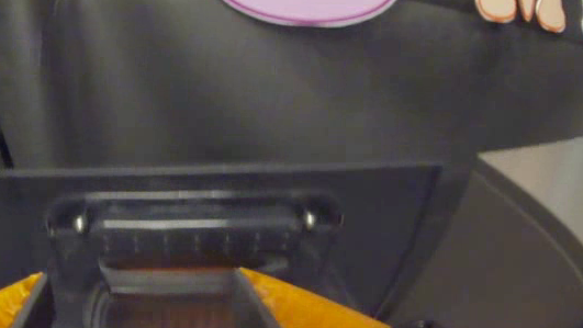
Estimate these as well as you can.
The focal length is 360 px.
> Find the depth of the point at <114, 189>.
Approximately 18.9 cm.
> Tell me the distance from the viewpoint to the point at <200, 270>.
Approximately 22.6 cm.
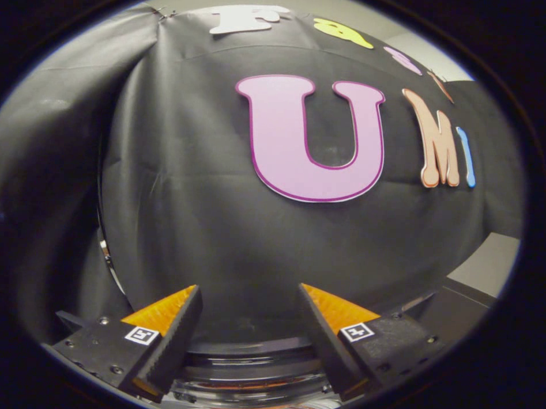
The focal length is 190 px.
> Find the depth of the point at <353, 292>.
Approximately 37.9 cm.
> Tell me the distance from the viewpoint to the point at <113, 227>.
Approximately 22.8 cm.
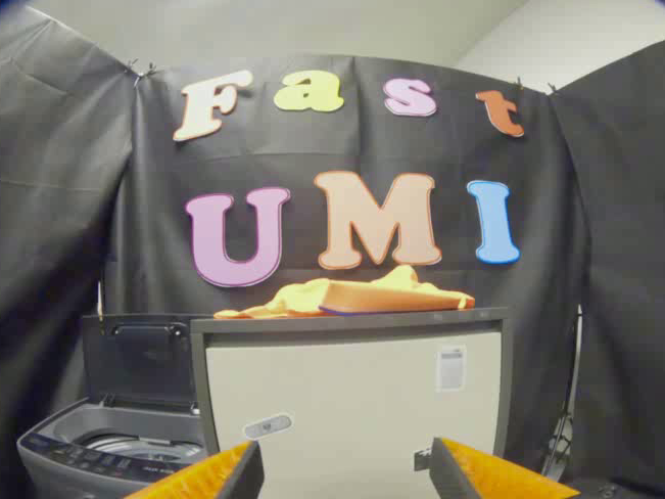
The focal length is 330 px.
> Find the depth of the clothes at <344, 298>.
Approximately 34.5 cm.
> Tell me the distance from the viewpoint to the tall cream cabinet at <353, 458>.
Approximately 30.7 cm.
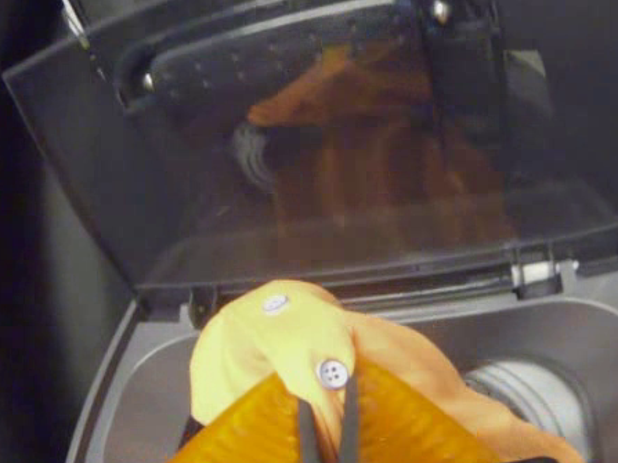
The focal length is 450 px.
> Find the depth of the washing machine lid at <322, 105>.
Approximately 20.8 cm.
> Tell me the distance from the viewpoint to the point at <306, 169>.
Approximately 23.7 cm.
